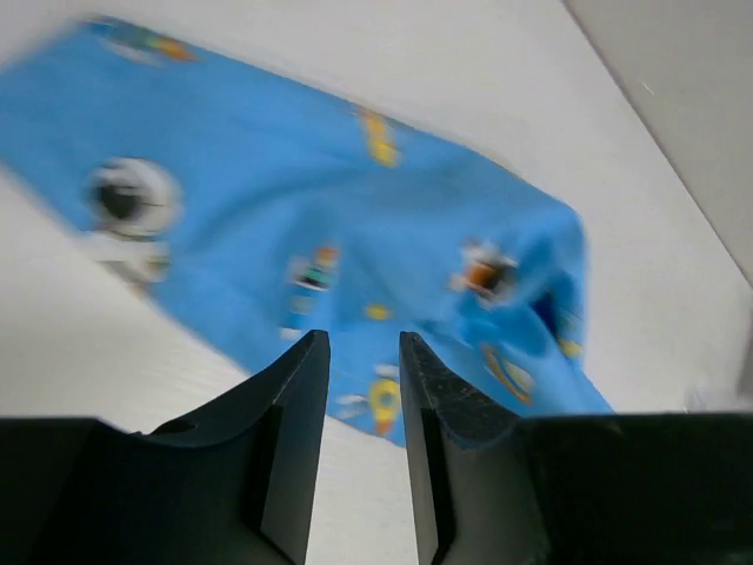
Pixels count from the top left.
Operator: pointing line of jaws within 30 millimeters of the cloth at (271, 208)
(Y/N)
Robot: N.
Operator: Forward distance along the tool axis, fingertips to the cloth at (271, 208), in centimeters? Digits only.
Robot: 11.1
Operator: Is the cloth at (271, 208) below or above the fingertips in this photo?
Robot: Above.
